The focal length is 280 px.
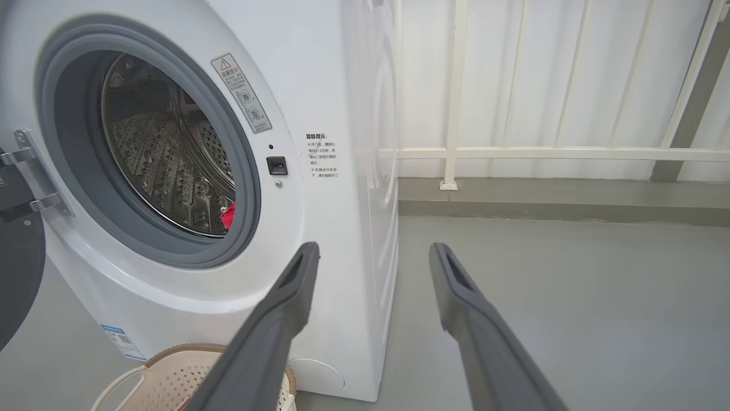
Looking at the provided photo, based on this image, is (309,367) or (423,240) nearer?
(309,367)

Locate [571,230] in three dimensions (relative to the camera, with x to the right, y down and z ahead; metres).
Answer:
(0.662, 0.085, 0.866)

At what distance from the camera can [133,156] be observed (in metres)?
0.498

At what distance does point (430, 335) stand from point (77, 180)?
0.674m

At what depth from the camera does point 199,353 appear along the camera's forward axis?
0.471m

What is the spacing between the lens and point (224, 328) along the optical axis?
44.4 cm

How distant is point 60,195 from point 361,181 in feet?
1.534

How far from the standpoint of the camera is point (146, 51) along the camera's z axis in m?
0.275

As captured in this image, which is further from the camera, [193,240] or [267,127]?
[193,240]

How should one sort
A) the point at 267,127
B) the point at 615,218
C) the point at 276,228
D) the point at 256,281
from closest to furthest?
1. the point at 267,127
2. the point at 276,228
3. the point at 256,281
4. the point at 615,218

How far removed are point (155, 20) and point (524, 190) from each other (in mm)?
1097

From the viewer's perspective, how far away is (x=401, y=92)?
96.6 centimetres

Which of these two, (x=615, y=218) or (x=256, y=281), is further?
(x=615, y=218)

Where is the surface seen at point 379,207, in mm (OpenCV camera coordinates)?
(24, 6, 403)

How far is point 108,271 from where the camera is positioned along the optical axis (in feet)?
1.469

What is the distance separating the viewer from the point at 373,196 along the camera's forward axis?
0.357m

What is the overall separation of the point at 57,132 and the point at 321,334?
454mm

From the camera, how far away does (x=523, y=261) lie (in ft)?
2.504

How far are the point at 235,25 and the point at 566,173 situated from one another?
120.8 cm

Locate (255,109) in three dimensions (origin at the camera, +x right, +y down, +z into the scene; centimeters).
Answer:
(-11.2, -9.7, 28.6)

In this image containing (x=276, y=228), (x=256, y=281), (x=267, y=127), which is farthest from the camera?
(x=256, y=281)

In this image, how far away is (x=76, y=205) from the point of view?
41.0 cm

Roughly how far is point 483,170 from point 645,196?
1.714ft
